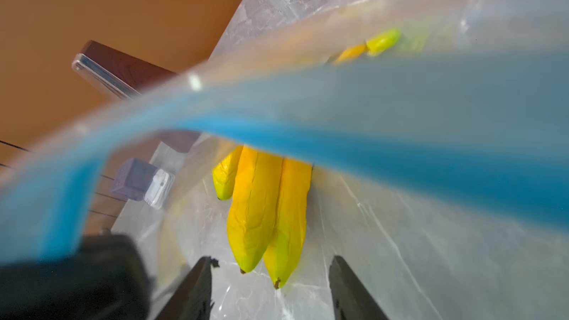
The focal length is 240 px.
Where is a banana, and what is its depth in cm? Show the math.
Location: (284, 250)
Edges: (275, 222), (305, 228)
Apparent size = sqrt((305 - 275)^2 + (228 - 222)^2) = 31 px
Real size: about 2.4 cm
Depth = focal length * real size / apparent size = 240 * 2.4 / 31 = 18.6 cm
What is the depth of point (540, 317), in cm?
11.7
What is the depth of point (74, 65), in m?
0.329
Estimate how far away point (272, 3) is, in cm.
48.2
